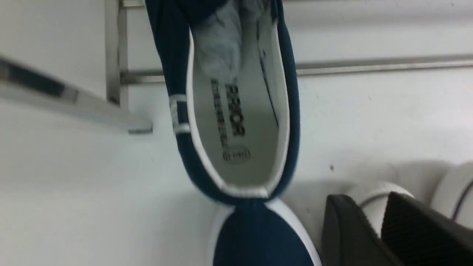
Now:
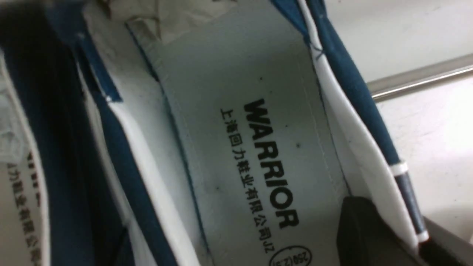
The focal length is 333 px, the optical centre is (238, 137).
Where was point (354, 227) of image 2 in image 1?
on the gripper
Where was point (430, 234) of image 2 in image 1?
on the gripper
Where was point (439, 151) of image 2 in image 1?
[434, 112]
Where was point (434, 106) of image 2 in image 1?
[439, 81]
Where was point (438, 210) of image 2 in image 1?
[423, 152]
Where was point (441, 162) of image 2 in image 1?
[434, 120]
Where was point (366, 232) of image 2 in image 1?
on the gripper
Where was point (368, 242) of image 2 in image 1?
on the gripper
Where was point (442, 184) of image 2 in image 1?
[431, 135]
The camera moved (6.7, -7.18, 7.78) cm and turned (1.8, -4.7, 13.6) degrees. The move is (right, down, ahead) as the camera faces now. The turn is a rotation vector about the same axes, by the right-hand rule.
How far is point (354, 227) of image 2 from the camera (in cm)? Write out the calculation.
Match in image 1: it moves with the camera, so can't triangulate
Depth ~ 9.9 cm
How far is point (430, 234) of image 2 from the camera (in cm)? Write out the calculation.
Match in image 1: it moves with the camera, so can't triangulate
Depth ~ 8.8 cm
